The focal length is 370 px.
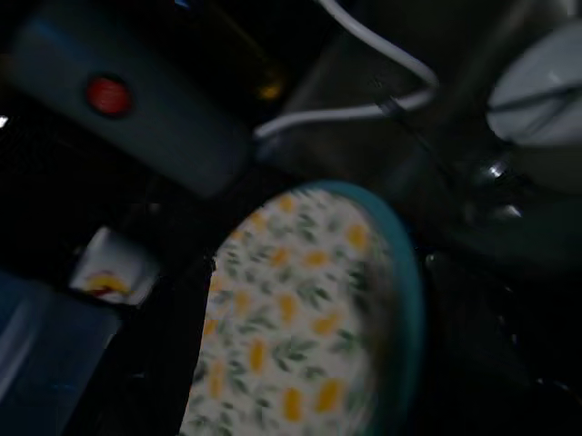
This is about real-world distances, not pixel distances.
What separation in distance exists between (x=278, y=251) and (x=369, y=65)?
33.3 cm

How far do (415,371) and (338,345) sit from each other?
50 mm

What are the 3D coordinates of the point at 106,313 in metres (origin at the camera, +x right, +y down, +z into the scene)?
(-0.240, 0.125, 0.472)

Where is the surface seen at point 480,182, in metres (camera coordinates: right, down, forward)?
(0.225, -0.042, 0.445)

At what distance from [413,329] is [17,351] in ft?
1.34

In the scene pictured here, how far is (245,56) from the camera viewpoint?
1.554 feet

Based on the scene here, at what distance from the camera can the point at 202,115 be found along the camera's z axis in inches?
16.36

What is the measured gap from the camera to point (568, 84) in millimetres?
408

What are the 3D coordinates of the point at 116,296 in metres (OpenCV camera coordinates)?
(-0.217, 0.098, 0.452)

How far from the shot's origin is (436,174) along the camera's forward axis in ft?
1.60

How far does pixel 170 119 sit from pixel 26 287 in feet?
0.84

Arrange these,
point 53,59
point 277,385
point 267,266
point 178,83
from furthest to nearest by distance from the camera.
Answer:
point 178,83 → point 53,59 → point 267,266 → point 277,385

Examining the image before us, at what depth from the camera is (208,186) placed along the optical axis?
450 mm

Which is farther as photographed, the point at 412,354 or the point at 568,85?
the point at 568,85

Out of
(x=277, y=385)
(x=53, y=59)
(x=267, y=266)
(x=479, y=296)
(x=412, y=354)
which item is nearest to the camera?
(x=479, y=296)

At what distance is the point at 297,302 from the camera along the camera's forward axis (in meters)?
0.22

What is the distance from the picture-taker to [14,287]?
0.42m

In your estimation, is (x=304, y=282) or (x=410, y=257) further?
(x=304, y=282)

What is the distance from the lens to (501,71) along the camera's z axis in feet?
1.64

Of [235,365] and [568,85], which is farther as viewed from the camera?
[568,85]

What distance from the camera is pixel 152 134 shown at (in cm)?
39.6

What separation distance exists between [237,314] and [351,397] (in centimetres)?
11.8

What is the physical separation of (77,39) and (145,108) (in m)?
0.08
